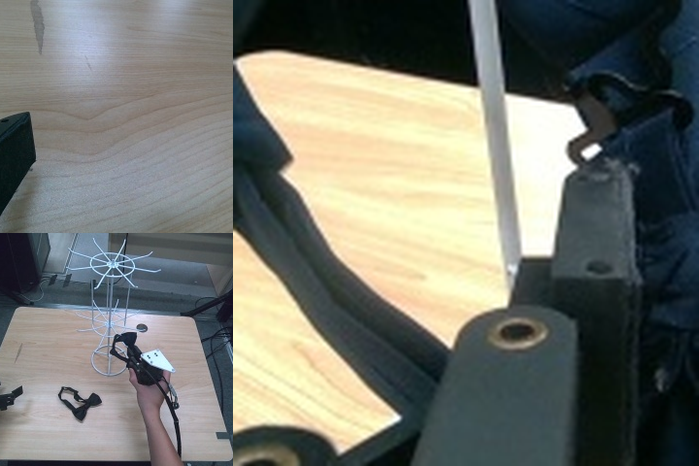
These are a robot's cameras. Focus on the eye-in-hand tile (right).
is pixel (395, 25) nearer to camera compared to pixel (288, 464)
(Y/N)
N.

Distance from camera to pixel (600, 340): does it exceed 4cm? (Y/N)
Y.

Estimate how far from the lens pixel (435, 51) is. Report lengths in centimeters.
Roughly 146.0cm.

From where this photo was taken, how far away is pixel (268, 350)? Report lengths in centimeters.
Roughly 33.1cm.

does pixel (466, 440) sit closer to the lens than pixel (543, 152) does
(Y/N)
Y.

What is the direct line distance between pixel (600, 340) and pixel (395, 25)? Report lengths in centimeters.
Roughly 147.3cm.

